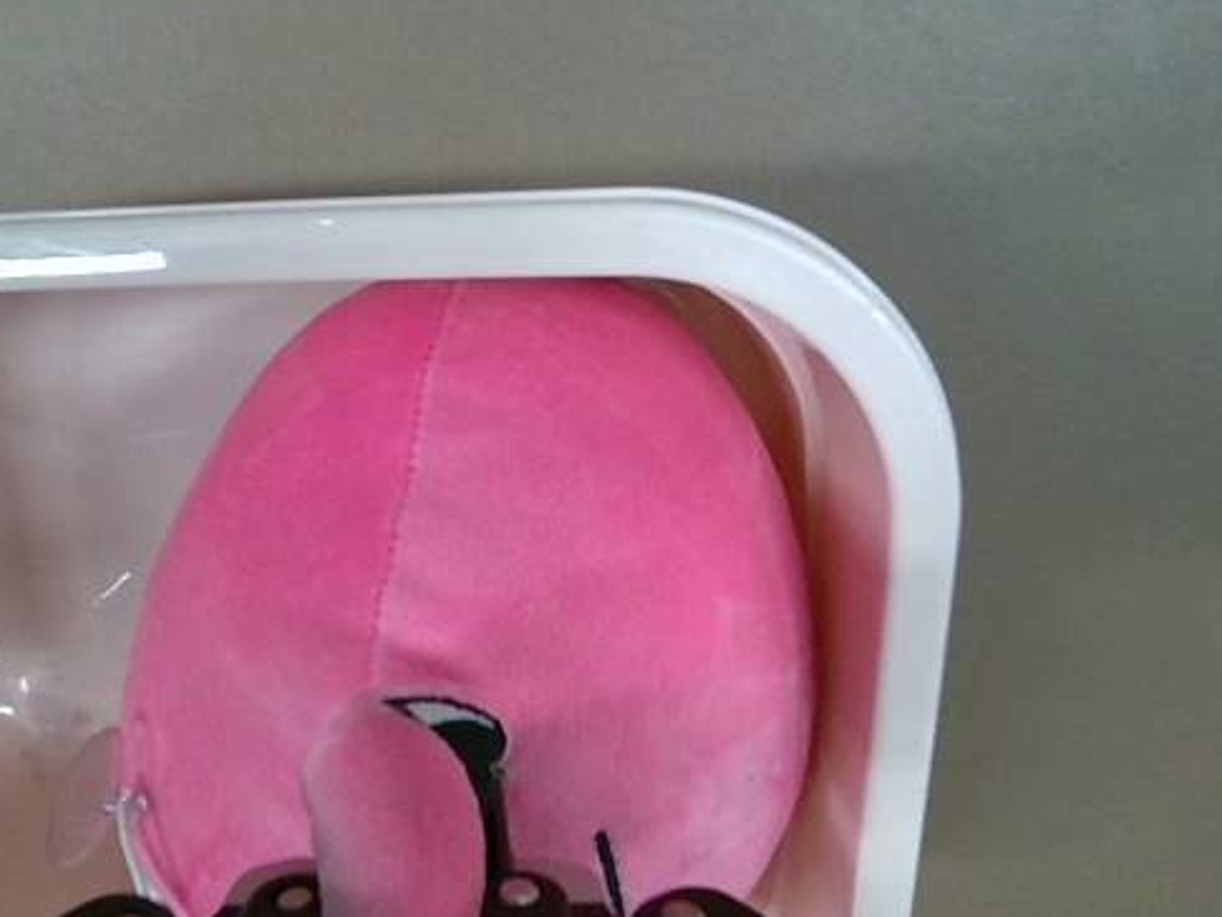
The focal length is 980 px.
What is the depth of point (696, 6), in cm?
27.2
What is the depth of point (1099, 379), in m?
0.295
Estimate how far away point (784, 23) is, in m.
0.271
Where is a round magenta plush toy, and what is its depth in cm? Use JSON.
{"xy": [492, 502], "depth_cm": 16.5}
